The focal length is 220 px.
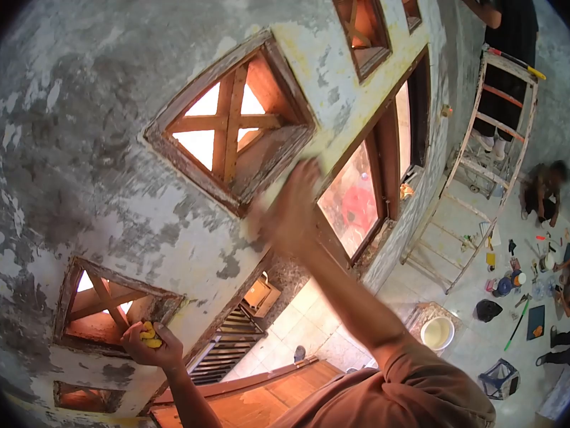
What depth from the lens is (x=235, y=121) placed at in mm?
298

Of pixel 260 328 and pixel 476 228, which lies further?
pixel 260 328

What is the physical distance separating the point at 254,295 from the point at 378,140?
2.31 meters

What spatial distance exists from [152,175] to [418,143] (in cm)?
135.9

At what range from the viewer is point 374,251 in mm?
1140

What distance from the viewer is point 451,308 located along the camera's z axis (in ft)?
5.59

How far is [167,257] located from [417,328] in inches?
60.72

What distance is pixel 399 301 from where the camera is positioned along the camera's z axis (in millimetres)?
1826

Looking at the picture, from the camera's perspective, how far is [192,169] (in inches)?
9.66

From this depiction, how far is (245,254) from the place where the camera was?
1.235ft

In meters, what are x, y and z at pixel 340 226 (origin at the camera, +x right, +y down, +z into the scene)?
(0.208, 0.047, 0.812)

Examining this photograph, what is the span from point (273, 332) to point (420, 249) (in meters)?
2.04

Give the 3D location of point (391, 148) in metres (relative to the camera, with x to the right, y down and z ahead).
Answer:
(0.375, -0.232, 0.683)

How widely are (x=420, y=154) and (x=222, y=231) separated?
51.70 inches

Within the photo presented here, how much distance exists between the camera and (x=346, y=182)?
2.56 meters

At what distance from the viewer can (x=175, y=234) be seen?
0.861 feet

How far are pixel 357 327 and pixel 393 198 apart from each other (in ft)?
2.72

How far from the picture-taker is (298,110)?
32.1 cm

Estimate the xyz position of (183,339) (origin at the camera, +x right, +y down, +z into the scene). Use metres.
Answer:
(-0.208, 0.254, 0.357)
